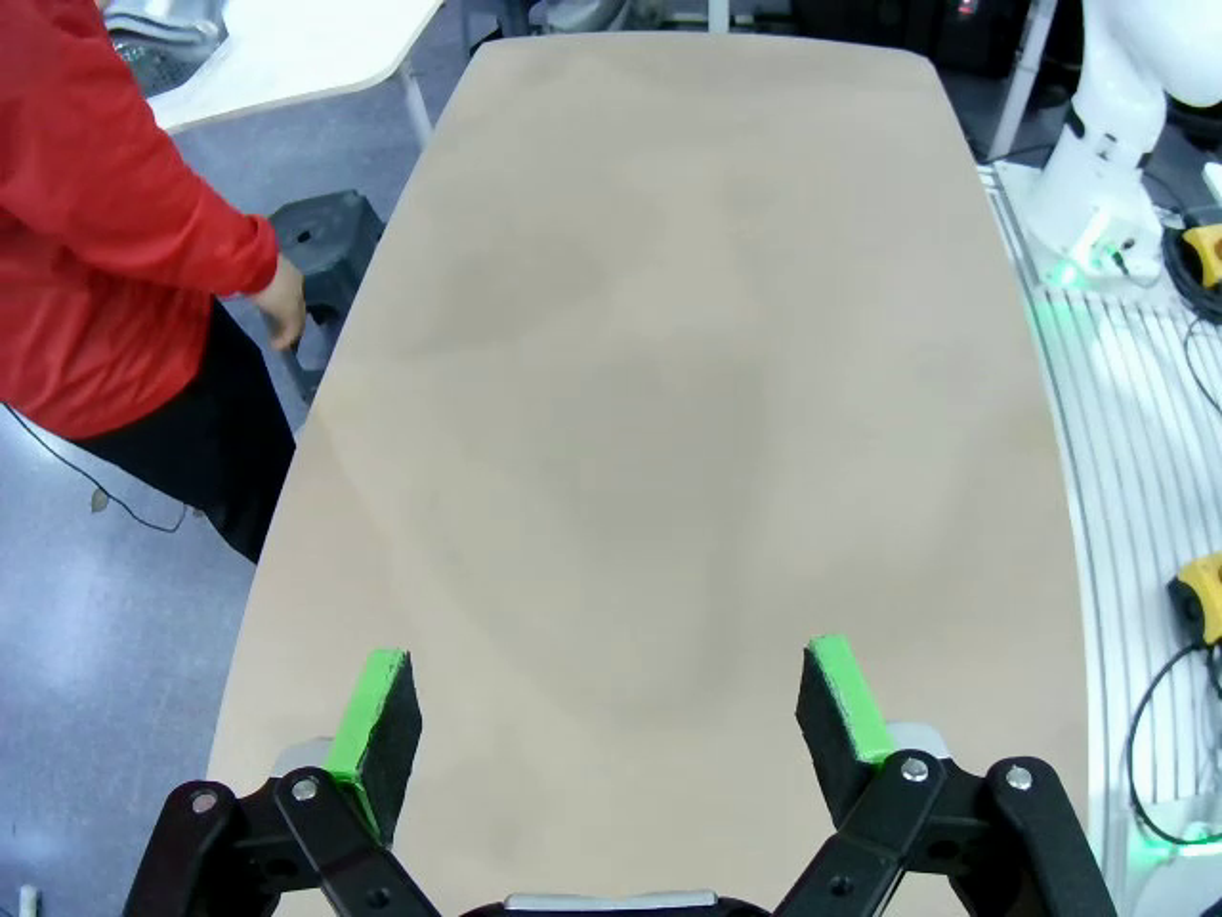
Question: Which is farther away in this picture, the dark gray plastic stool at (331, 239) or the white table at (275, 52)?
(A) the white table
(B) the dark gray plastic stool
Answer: B

